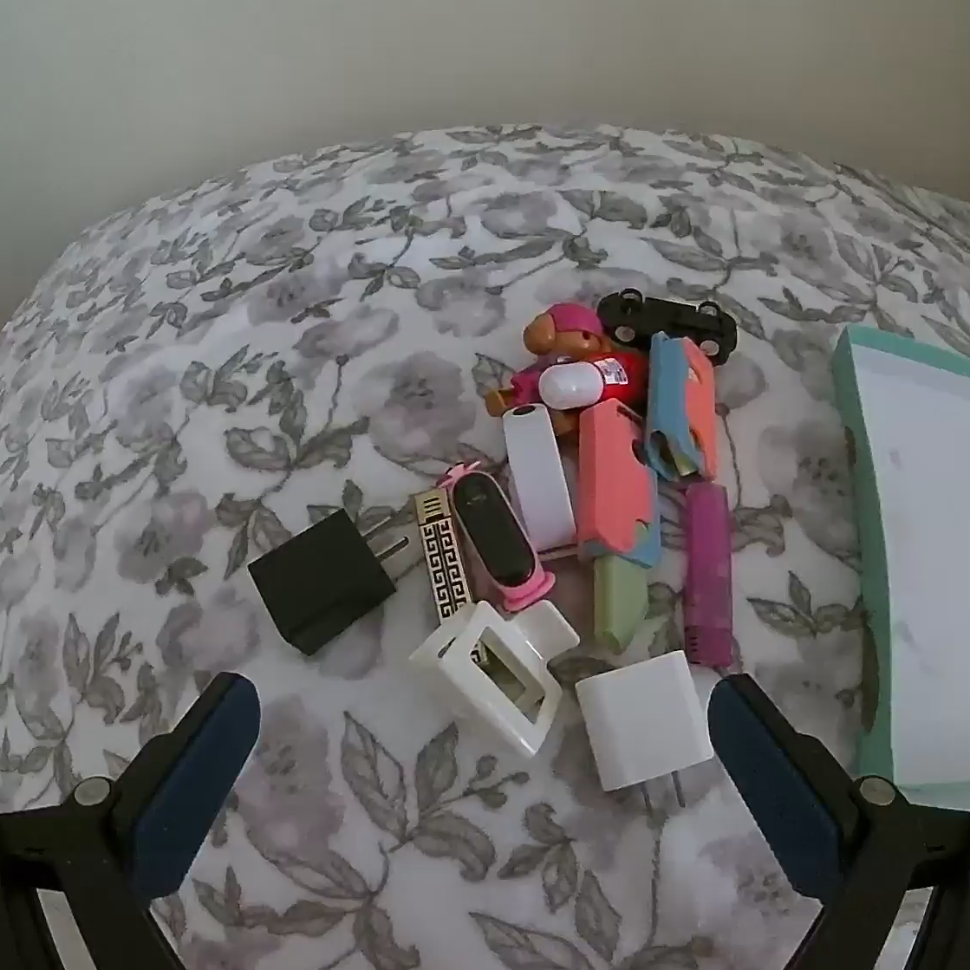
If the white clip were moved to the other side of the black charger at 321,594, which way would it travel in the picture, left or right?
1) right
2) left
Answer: 2
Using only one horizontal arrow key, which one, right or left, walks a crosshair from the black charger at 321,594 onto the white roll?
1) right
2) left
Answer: 1
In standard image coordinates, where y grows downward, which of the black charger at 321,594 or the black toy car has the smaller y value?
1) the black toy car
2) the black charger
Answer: 1
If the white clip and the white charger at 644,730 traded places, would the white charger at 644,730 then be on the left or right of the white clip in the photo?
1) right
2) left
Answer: 2
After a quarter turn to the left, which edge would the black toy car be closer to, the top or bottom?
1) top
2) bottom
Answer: 1
